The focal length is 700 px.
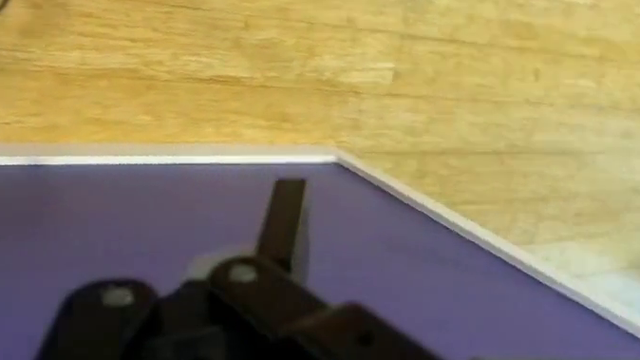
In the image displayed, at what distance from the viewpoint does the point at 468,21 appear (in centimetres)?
165.1

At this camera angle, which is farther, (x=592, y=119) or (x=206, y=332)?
(x=592, y=119)

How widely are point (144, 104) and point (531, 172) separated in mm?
1150

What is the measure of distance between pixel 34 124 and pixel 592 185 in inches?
64.11

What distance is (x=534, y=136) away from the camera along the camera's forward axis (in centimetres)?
192.0

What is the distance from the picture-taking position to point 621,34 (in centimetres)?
195.4

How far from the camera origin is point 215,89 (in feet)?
4.466

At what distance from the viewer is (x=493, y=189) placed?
190.9 cm

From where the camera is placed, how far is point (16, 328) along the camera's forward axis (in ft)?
2.161

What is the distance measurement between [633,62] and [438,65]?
76.8 centimetres

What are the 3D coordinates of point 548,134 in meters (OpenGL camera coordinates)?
(0.654, 0.130, -1.949)

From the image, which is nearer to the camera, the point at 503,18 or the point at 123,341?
the point at 123,341

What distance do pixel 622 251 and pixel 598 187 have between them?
33.4 cm

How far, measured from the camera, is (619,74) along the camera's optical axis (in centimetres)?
201.3

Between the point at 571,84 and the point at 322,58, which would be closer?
the point at 322,58

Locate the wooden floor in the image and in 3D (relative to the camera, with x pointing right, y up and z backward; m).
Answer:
(210, 23), at (-0.205, 0.296, -1.311)

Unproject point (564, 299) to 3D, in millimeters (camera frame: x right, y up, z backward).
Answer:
(323, -158, -912)

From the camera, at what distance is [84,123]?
1264 mm
